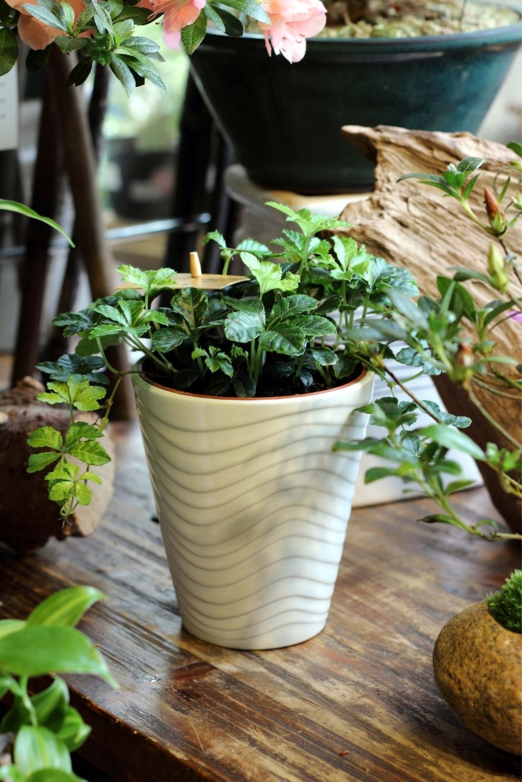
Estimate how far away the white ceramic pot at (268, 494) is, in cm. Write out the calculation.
Opposite edges: (252, 398), (252, 650)
Actual span ≈ 15.2 cm
Apparent span = 650 − 398 = 252 px
Focal length ≈ 1860 px
Distance = focal length × actual span / apparent span = 1860 × 15.2 / 252 = 112.2 cm
